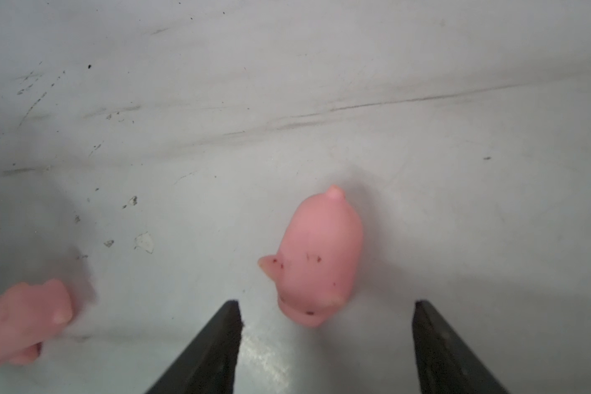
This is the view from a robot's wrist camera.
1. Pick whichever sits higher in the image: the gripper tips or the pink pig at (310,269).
The pink pig at (310,269)
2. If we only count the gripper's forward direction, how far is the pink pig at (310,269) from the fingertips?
0.7 cm
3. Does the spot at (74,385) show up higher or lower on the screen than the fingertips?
Lower
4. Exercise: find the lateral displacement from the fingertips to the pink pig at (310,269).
Left 0.6 cm
